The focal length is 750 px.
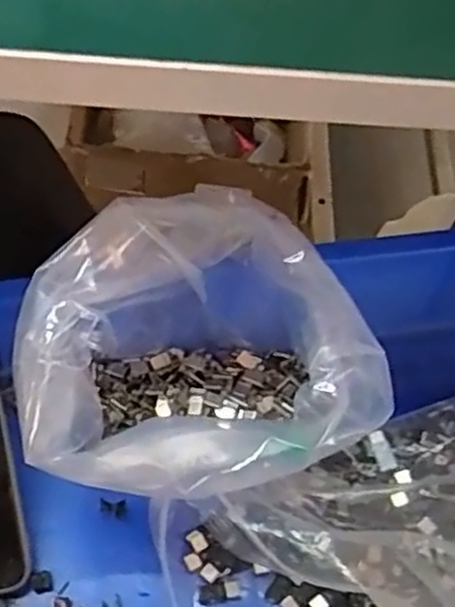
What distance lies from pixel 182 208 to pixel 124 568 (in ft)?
0.578

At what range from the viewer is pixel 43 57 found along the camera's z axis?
0.826 ft

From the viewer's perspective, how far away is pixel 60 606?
341 millimetres

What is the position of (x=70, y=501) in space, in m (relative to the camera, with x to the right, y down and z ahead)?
(-0.079, 0.099, 0.367)

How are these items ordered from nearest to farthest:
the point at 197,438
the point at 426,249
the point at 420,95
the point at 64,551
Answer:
the point at 420,95, the point at 197,438, the point at 64,551, the point at 426,249

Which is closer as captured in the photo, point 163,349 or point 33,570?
point 33,570

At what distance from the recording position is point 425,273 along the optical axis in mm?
413

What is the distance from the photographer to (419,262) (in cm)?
40.6

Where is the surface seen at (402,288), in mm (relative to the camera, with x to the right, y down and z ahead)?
(97, -8, 421)

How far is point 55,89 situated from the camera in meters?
0.265

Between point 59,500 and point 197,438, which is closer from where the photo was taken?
point 197,438

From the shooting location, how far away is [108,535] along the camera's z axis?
0.364 metres

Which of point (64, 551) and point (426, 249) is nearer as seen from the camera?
point (64, 551)

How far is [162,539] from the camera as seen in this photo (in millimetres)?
358

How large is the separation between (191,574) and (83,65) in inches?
9.33

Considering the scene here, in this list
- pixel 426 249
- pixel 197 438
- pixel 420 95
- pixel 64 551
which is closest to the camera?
pixel 420 95

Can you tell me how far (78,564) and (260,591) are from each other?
90 mm

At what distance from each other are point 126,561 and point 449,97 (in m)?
0.253

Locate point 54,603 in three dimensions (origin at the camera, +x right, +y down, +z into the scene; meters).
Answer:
(-0.081, 0.141, 0.342)

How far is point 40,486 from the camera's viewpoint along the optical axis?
1.203ft

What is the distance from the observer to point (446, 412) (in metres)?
0.394

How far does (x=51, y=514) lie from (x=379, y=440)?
170mm
